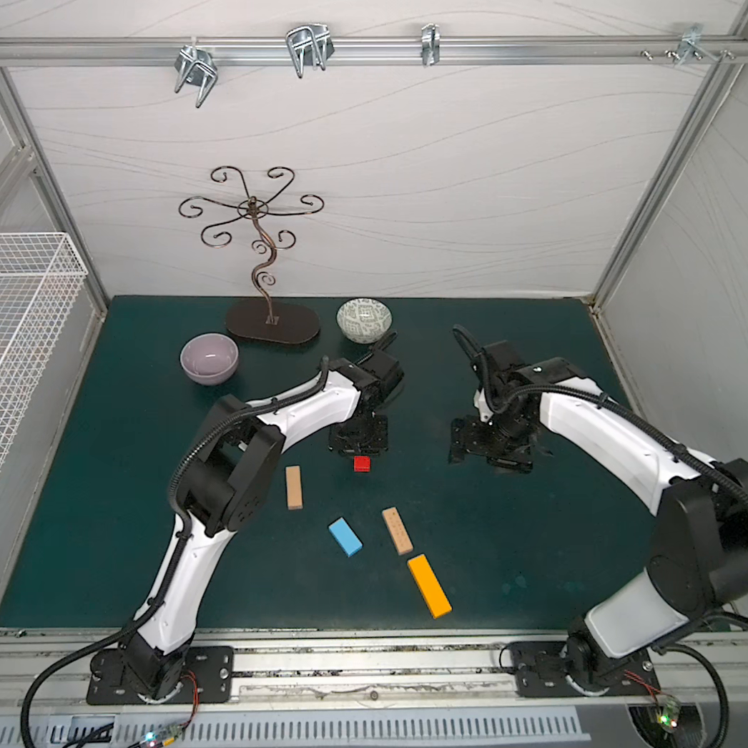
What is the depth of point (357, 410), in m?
0.731
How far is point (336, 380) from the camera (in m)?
0.724
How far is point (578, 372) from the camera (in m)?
0.635
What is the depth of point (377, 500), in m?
0.929
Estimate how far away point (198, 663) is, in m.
0.755
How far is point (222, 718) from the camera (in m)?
0.719
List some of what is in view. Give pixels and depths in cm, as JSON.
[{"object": "right natural wood block", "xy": [402, 544], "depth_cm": 86.4}, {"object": "aluminium base rail", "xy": [290, 671], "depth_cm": 76.4}, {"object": "patterned white green bowl", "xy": [362, 320], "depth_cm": 118.9}, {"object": "blue block", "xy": [347, 538], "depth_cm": 87.2}, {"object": "white vent strip", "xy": [203, 729], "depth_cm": 71.3}, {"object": "brown metal jewelry stand", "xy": [292, 323], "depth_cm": 117.9}]
